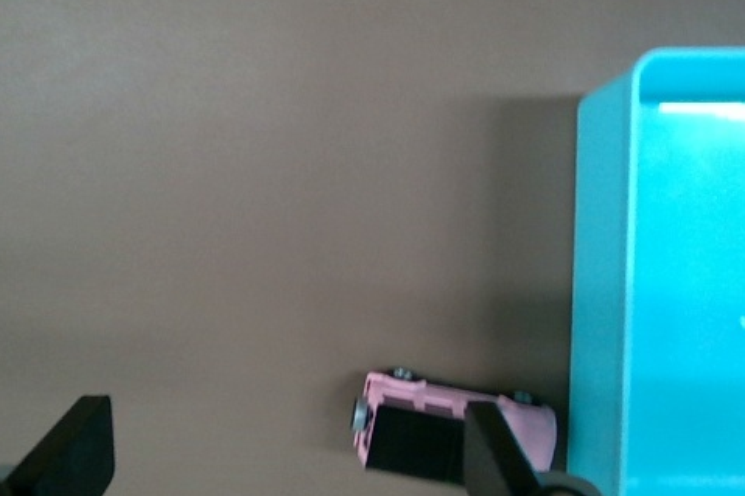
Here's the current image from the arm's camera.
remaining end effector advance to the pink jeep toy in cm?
17.4
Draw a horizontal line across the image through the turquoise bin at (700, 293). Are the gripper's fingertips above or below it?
Below
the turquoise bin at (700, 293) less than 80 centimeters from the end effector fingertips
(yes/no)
Yes
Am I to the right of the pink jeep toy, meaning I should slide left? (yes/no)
No
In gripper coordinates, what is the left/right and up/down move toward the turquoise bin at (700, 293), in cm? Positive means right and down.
25.1, 3.1
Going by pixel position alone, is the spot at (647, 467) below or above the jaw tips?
Below
